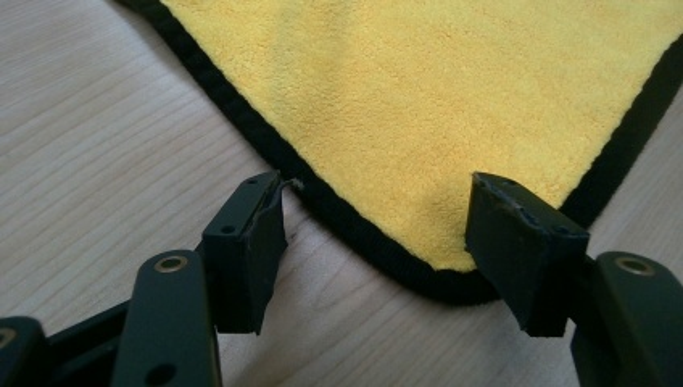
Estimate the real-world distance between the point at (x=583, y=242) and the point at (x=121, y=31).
185 millimeters

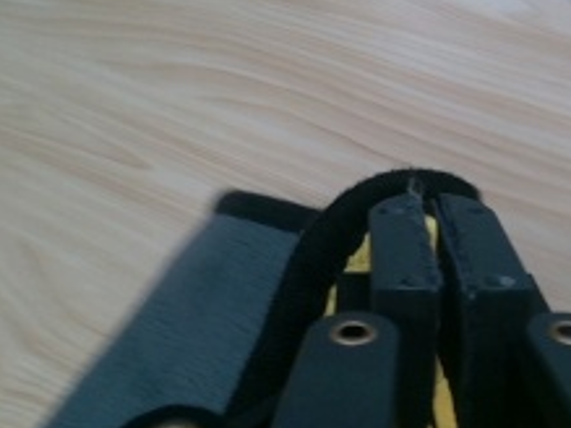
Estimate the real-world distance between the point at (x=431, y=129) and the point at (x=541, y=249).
77 millimeters

